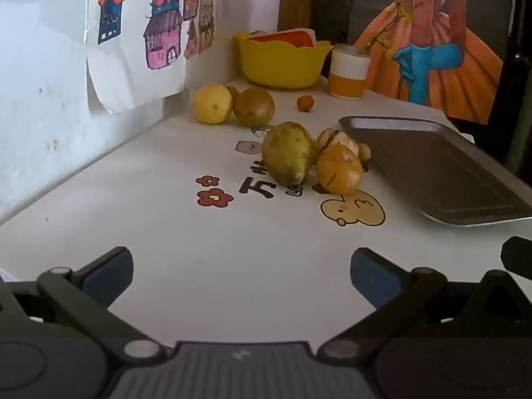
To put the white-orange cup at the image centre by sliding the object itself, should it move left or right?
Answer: Left.
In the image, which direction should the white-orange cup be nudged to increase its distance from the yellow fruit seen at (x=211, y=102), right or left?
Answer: Right.
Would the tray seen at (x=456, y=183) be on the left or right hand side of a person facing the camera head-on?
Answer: Left.
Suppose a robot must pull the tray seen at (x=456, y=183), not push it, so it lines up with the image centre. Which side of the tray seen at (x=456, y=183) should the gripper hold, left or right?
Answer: Left.
